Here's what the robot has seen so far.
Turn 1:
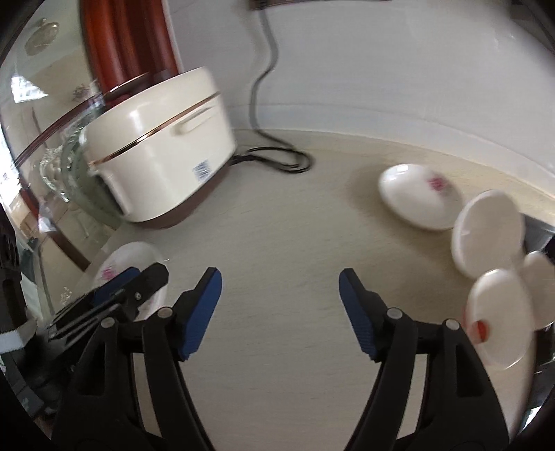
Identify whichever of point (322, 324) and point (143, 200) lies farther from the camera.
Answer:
point (143, 200)
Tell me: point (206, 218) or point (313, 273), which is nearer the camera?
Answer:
point (313, 273)
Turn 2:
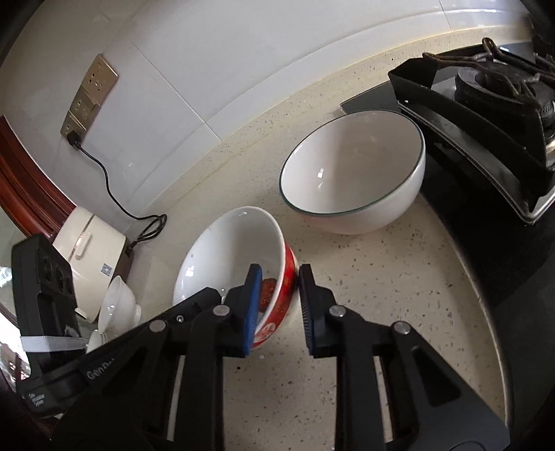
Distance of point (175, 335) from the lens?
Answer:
6.7 centimetres
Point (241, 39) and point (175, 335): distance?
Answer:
38.8 centimetres
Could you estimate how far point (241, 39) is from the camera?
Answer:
25.5 centimetres
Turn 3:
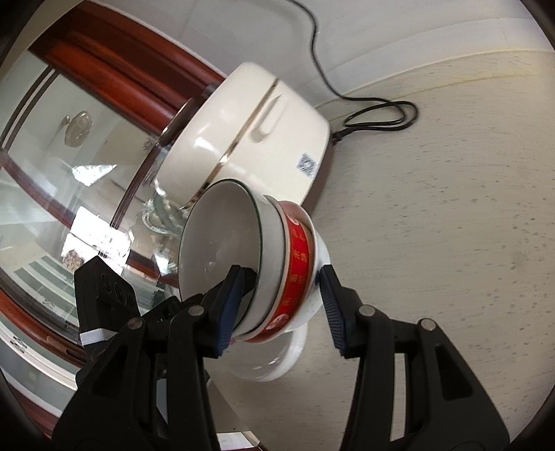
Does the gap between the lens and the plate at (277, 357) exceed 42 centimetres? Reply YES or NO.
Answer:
NO
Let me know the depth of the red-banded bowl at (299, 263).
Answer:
11.3 centimetres
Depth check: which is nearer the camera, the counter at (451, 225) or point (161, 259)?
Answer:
the counter at (451, 225)
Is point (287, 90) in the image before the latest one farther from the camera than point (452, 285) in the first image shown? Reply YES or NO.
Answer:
YES
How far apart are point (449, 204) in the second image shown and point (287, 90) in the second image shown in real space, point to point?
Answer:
32.7 centimetres
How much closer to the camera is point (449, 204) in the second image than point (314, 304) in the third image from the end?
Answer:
8.9 centimetres
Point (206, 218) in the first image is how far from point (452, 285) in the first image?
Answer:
35.9 centimetres
